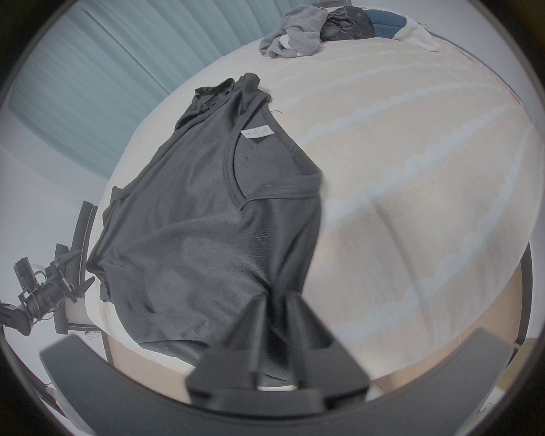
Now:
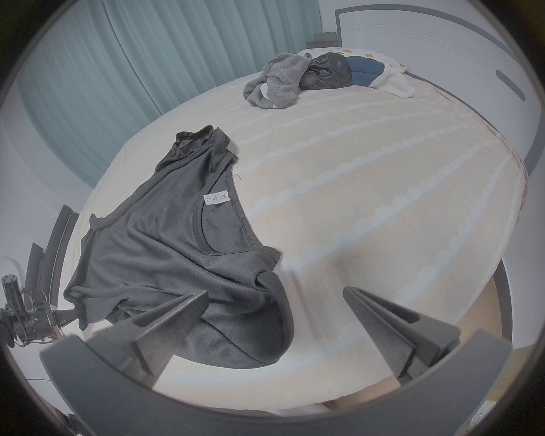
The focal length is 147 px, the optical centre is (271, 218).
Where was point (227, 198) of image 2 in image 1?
[270, 132]
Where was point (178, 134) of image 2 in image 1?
[197, 90]
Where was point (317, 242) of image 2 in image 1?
[392, 166]
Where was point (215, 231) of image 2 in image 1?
[259, 165]
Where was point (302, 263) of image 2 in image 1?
[381, 189]
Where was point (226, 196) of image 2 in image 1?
[267, 129]
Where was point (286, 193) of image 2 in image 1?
[342, 120]
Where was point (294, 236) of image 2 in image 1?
[364, 160]
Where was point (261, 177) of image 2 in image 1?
[306, 109]
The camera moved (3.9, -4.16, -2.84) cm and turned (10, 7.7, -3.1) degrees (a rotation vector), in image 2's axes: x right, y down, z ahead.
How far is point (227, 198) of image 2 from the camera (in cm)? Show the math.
In image 1: (270, 132)
Lens distortion: too large to triangulate
Depth by eye ≈ 18.6 cm
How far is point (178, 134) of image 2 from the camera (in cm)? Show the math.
In image 1: (197, 90)
Lens distortion: too large to triangulate
Depth by eye ≈ 26.2 cm
